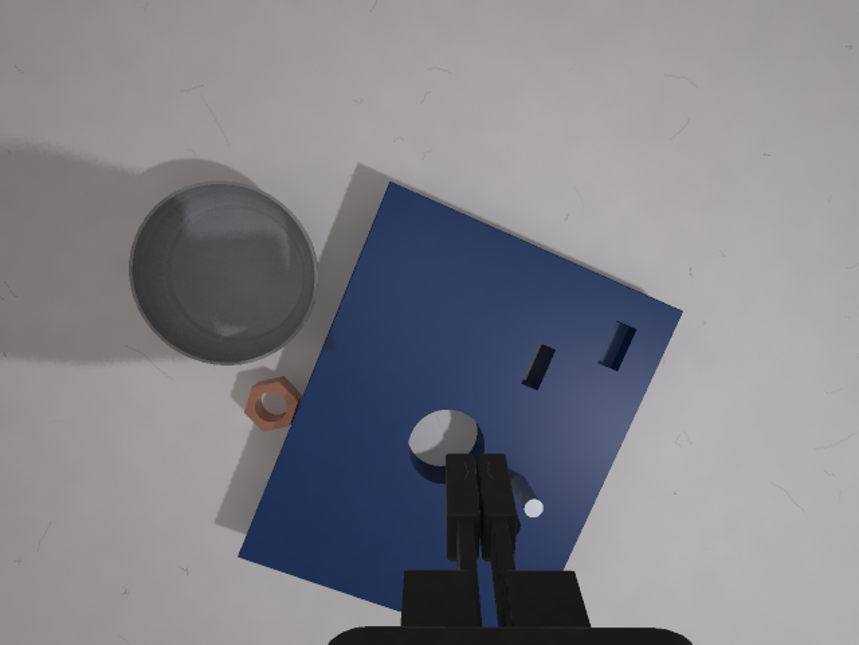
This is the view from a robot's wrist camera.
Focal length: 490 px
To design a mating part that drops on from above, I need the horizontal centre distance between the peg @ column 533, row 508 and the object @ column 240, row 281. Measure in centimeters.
14.3
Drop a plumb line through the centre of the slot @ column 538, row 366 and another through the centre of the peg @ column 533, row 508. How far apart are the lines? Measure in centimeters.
4.9
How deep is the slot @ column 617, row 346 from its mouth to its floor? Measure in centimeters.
0.7
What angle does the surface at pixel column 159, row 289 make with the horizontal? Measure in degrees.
57
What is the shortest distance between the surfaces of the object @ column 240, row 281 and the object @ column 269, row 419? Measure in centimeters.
1.3
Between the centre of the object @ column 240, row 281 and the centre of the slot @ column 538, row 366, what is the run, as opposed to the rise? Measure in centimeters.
12.7
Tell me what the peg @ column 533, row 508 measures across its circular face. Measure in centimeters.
0.7
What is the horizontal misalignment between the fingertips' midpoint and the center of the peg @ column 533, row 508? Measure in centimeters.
4.6
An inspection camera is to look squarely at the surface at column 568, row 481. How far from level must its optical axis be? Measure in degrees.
90
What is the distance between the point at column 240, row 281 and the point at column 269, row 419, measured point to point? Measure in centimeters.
5.8
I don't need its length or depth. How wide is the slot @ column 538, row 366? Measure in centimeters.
0.8
